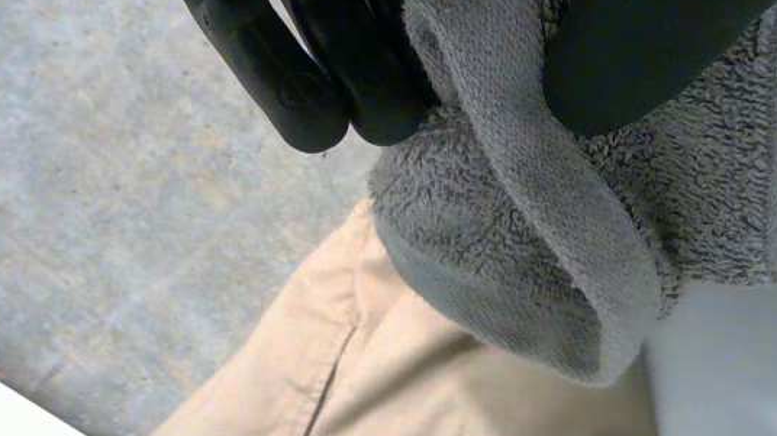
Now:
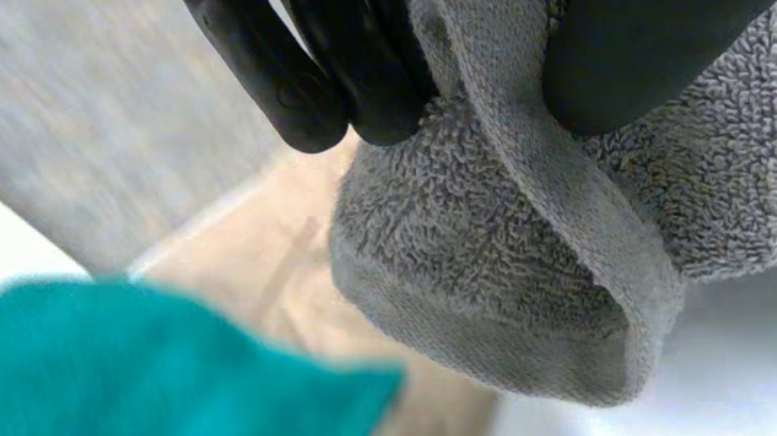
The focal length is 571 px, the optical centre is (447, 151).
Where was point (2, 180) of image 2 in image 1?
[16, 362]
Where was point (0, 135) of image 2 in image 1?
[9, 311]
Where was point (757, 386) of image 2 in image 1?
out of view
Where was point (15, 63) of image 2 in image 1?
[15, 227]
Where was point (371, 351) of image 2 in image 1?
out of view
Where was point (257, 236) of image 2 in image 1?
[260, 399]
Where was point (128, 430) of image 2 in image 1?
out of view
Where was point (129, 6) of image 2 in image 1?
[128, 141]
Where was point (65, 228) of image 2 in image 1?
[92, 406]
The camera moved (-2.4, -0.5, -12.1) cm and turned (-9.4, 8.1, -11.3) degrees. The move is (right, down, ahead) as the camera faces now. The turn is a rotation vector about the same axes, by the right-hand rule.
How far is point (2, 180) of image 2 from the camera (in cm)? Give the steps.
Match in image 1: (16, 362)
Lens distortion: small
With the camera's turn undone = (16, 362) rotated by (9.4, -8.1, 11.3) degrees = (-135, 178)
Shift in x = -135 - 2 = -137 px
Pixels from centre = -135 - 447 = -582 px
Depth = (focal length * move right - pixels from centre * move ahead) / shift = (571 * (-2.4) - (-582) * (-12.1)) / (-137) = (-1370.4 - 7042.2) / (-137) = -8412.6 / (-137) = 61.4 cm
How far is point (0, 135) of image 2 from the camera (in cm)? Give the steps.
Match in image 1: (9, 311)
Lens distortion: small
With the camera's turn undone = (9, 311) rotated by (9.4, -8.1, 11.3) degrees = (-141, 123)
Shift in x = -141 - 0 = -141 px
Pixels from centre = -141 - 447 = -588 px
Depth = (focal length * move right - pixels from centre * move ahead) / shift = (571 * (-2.4) - (-588) * (-12.1)) / (-141) = (-1370.4 - 7114.8) / (-141) = -8485.2 / (-141) = 60.2 cm
